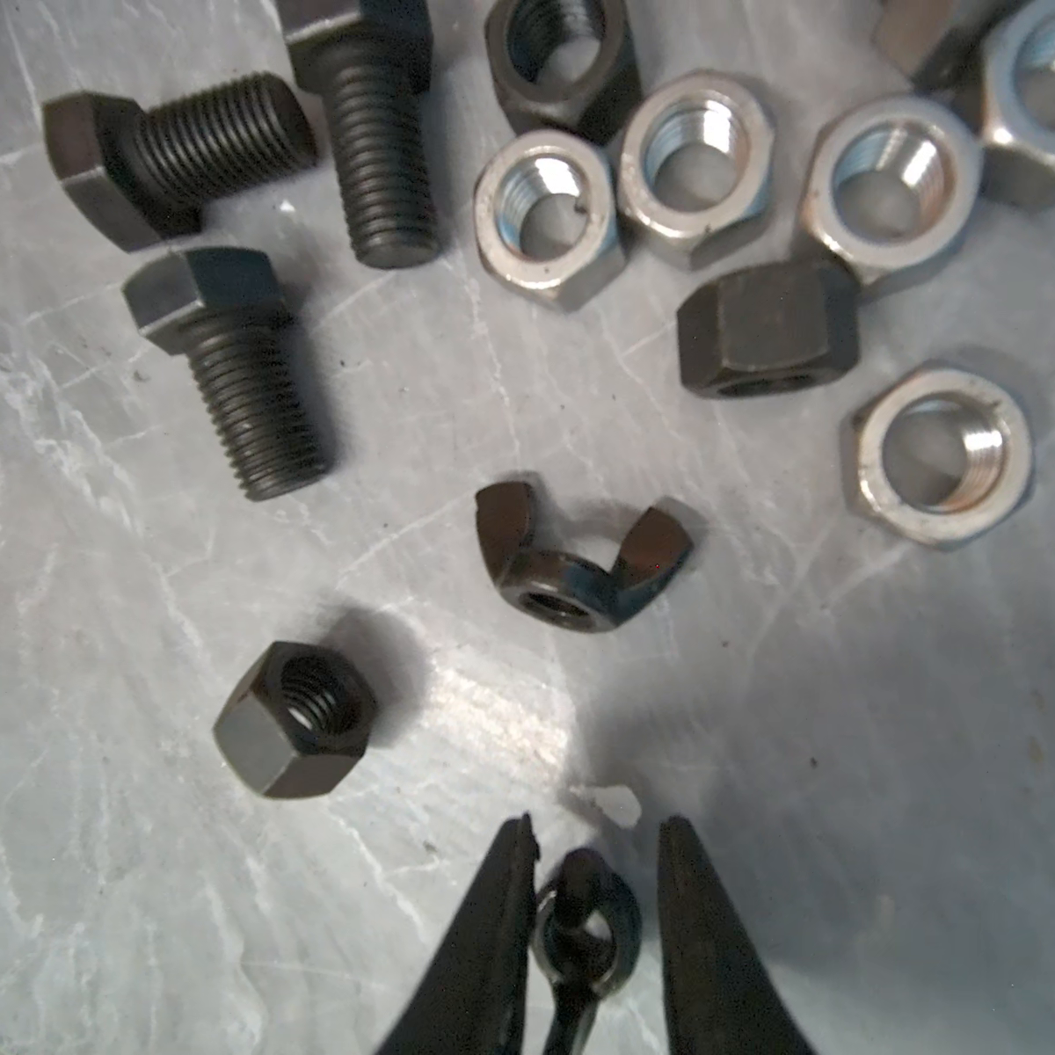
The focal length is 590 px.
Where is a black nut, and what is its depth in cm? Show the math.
Position in the image: (587, 97)
Opposite edges: (491, 72), (638, 72)
Size in pixels = 638 - 491 = 147 px
True size ≈ 2.4 cm
Distance from the camera = focal length * true size / size in pixels = 590 * 2.4 / 147 = 9.6 cm
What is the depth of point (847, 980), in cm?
10.3
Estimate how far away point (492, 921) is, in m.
0.07
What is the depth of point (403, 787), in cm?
12.0
